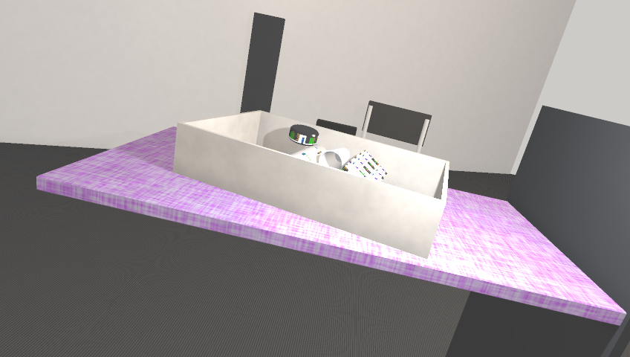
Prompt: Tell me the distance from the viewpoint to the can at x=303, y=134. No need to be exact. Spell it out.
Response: One thousand sixty-eight millimetres

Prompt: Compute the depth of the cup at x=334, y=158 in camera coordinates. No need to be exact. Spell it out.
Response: One thousand one hundred six millimetres

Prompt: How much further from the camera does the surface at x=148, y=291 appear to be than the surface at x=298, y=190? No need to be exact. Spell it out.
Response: Eight hundred fifteen millimetres

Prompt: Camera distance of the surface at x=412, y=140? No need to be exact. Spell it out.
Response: Two thousand five hundred thirty-four millimetres

